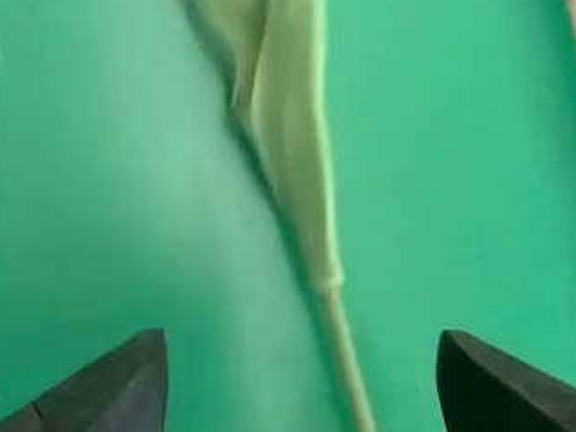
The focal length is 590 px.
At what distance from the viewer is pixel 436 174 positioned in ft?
0.488

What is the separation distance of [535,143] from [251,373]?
0.093 meters

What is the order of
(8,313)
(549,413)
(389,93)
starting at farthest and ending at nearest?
1. (389,93)
2. (8,313)
3. (549,413)

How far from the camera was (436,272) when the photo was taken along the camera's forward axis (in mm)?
145

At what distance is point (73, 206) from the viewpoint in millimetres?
128

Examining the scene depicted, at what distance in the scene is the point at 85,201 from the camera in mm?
128

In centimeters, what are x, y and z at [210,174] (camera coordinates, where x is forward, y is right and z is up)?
(13.6, -1.8, 0.9)

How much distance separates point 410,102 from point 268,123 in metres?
0.039

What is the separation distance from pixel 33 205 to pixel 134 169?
2.4cm

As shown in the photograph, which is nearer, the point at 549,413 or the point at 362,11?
the point at 549,413

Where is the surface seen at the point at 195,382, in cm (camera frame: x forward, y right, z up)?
(12.8, -2.1, -3.7)

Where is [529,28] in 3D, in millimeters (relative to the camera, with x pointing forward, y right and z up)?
(160, 63, 49)

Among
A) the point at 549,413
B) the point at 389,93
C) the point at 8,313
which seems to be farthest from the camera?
the point at 389,93

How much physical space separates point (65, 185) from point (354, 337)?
0.075 metres

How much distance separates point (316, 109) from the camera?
13.6cm

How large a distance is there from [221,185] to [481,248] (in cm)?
6.7

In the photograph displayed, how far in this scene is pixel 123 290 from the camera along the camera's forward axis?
12.8cm

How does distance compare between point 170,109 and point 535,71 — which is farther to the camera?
point 535,71

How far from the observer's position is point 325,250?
13.4 centimetres

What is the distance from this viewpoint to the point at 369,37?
0.491 ft

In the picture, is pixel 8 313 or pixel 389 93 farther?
pixel 389 93

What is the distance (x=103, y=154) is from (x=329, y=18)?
0.211 ft

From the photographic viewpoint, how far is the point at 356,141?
14.5cm
